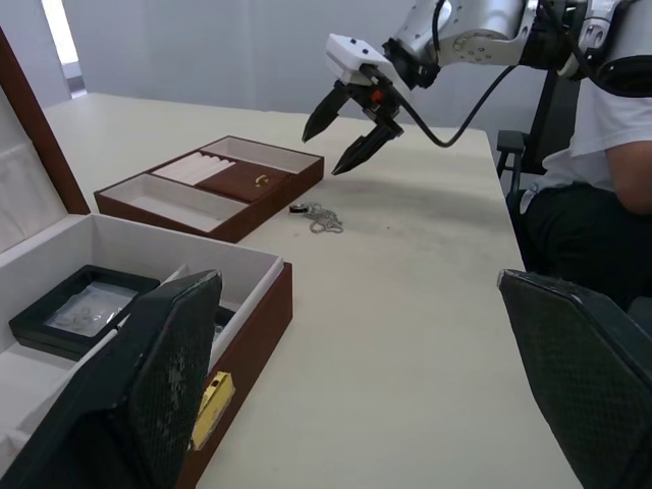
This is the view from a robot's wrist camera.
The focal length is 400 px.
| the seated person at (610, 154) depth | 73 centimetres. |
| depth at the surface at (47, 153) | 29 centimetres. |
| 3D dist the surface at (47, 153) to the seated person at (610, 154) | 85 centimetres. |
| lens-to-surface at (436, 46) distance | 38 centimetres. |
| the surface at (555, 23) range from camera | 35 centimetres. |
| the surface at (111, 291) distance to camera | 30 centimetres. |
